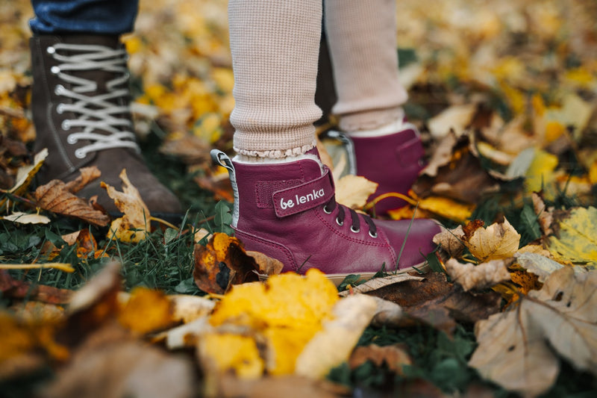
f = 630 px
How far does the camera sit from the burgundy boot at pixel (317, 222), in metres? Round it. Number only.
0.50
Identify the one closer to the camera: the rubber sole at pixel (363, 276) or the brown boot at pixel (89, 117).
rubber sole
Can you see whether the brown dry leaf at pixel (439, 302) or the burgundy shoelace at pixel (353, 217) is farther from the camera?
burgundy shoelace
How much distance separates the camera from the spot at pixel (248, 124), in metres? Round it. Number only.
0.47
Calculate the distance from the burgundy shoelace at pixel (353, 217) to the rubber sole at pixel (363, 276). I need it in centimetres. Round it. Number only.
5
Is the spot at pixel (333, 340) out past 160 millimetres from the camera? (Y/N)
Y.
